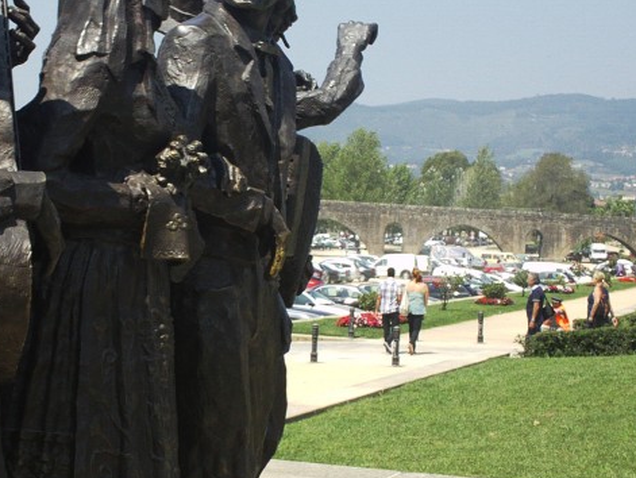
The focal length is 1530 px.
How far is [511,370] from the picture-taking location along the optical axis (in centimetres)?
1972

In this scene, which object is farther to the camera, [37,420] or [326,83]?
[326,83]

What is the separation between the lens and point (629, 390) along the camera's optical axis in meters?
16.5

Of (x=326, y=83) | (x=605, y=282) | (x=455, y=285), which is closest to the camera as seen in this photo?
(x=326, y=83)

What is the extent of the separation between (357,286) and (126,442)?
1586 inches

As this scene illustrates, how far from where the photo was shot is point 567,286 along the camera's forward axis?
51.5 metres

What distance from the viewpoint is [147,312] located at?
4.78 m

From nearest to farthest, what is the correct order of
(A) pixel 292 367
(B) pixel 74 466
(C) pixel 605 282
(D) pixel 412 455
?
(B) pixel 74 466
(D) pixel 412 455
(A) pixel 292 367
(C) pixel 605 282

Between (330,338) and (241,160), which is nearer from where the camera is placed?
(241,160)

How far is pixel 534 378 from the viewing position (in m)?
18.3

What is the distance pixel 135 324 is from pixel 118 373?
16cm

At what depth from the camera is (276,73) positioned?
19.7ft

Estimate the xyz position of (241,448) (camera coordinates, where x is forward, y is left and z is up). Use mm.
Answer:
(5325, 268, -732)

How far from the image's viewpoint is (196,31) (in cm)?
544

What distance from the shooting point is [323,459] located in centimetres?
1161

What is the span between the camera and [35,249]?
4391mm

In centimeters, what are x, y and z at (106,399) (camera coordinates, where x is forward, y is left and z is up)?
(466, 65, -49)

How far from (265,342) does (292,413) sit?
357 inches

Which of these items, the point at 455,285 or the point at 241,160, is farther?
the point at 455,285

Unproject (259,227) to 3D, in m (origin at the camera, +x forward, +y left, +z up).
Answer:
(5.40, 0.21, 0.04)

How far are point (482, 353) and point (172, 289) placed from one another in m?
19.1

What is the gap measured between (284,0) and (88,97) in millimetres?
1816

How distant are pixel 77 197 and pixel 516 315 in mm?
30927
